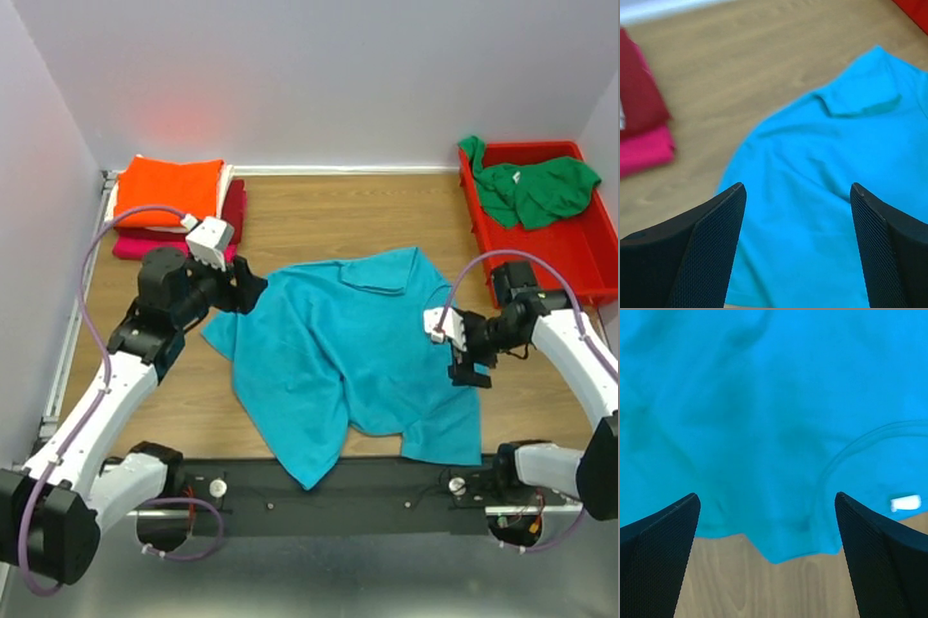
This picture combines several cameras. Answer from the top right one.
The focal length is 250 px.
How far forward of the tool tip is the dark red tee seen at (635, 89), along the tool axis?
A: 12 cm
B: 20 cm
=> B
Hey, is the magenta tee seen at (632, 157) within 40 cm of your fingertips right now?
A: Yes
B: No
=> A
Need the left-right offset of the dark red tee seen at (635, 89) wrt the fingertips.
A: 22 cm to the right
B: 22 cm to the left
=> B
